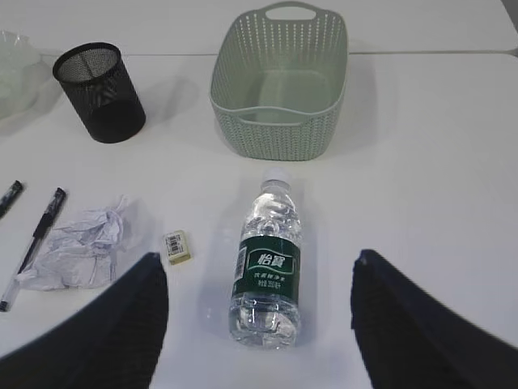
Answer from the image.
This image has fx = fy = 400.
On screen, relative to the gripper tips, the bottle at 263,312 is lower.
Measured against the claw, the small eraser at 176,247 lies left.
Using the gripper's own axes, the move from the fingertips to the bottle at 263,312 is 0.008 m to the right, 0.161 m down and 0.152 m forward.
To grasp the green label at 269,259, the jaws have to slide right.
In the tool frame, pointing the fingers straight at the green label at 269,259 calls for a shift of 0.014 m to the right and 0.135 m down.
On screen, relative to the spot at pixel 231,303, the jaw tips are higher.
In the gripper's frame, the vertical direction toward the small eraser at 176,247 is down.
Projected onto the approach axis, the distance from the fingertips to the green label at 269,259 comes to 0.189 m.
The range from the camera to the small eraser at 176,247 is 0.418 m.
